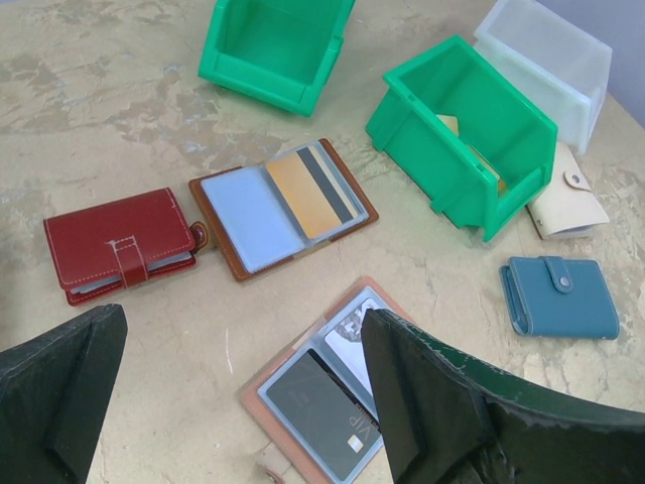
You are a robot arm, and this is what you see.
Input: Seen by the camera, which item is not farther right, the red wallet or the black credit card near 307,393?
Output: the red wallet
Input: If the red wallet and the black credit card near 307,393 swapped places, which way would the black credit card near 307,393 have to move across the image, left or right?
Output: left
